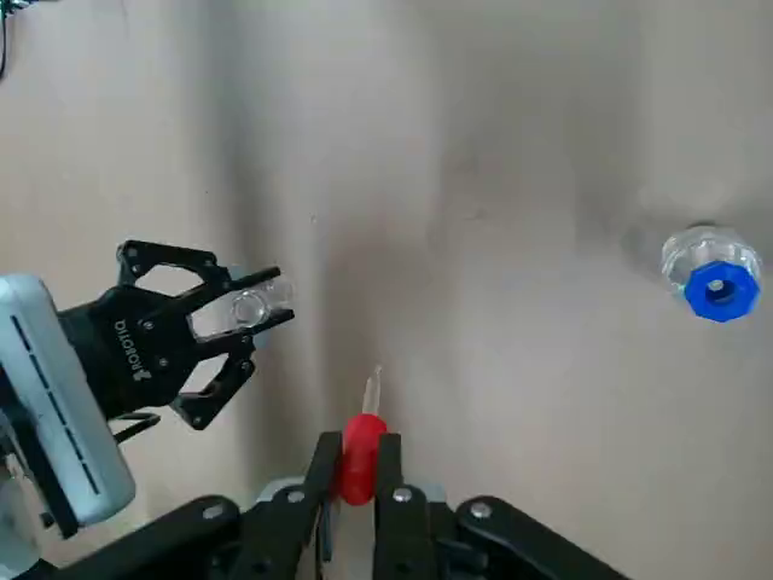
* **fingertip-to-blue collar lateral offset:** 0.213 m to the right.
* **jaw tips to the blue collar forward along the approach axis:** 0.133 m.
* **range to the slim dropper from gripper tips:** 0.014 m.
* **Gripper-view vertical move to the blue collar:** Up.
